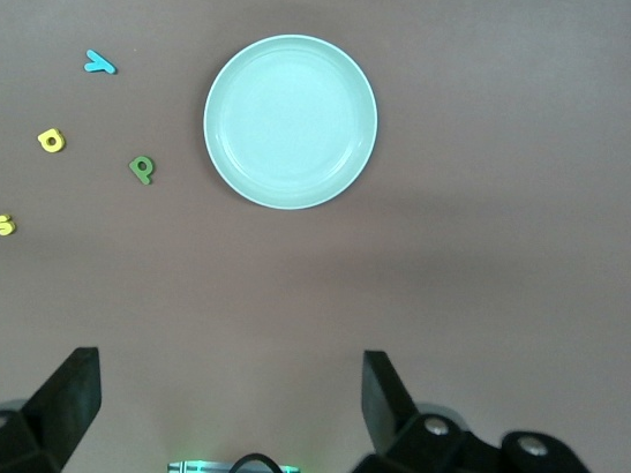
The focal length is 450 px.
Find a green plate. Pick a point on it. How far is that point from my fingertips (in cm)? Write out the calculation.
Where the fingertips would meet: at (235, 360), depth ≈ 16.4 cm
Green plate: at (291, 121), depth ≈ 52.9 cm
Forward = object depth - fingertip depth = 52.9 - 16.4 = 36.5 cm
Right of the fingertips ≈ 4.2 cm
Down from the fingertips ≈ -15.0 cm
Straight-line distance = √(forward² + right² + down²) = √(36.5² + 4.2² + (-15.0)²) = 39.7 cm
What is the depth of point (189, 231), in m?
0.565
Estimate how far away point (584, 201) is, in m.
0.570
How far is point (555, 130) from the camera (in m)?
0.546
